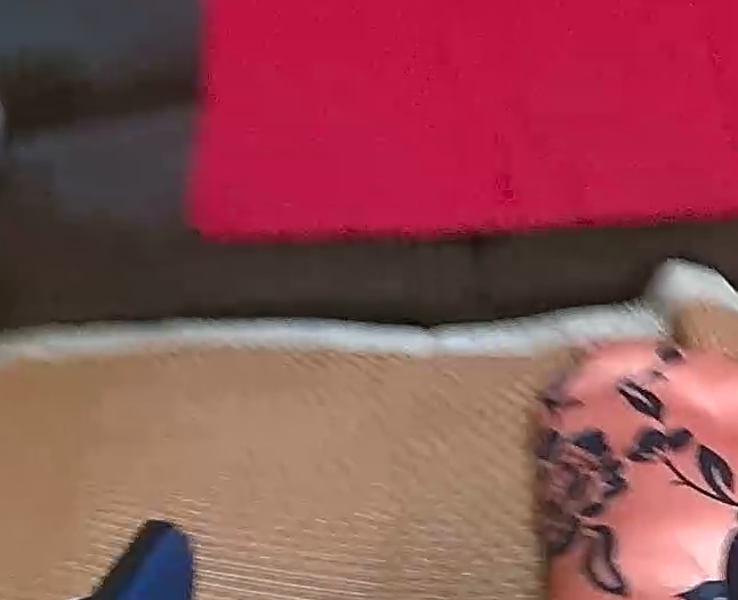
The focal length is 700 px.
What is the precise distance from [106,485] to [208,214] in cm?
25.1

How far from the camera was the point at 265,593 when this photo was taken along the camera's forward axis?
32.3 cm

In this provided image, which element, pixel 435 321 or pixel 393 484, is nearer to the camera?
pixel 393 484

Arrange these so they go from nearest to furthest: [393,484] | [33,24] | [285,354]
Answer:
1. [393,484]
2. [285,354]
3. [33,24]

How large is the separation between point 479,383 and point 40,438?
311mm

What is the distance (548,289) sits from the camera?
552 mm

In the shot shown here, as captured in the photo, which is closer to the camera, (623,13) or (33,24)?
(623,13)

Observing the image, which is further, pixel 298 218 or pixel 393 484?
pixel 298 218

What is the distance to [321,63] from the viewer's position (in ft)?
1.84

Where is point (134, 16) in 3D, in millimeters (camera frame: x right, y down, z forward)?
(-227, -266, 604)

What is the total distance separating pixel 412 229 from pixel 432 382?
15.4cm

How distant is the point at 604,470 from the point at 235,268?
387 millimetres

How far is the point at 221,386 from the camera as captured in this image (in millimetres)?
480

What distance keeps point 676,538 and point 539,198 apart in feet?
1.14

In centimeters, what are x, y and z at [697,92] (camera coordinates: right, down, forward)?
(25.7, -17.0, 50.2)

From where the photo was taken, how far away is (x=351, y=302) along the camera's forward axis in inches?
22.95

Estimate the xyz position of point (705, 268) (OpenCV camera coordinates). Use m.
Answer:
(0.264, -0.027, 0.511)

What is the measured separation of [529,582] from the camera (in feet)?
0.99

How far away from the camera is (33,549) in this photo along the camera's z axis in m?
0.37

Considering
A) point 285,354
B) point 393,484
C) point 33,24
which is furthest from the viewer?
point 33,24

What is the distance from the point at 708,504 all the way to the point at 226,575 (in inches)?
9.24

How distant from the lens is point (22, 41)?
635 mm

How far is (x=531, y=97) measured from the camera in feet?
1.74
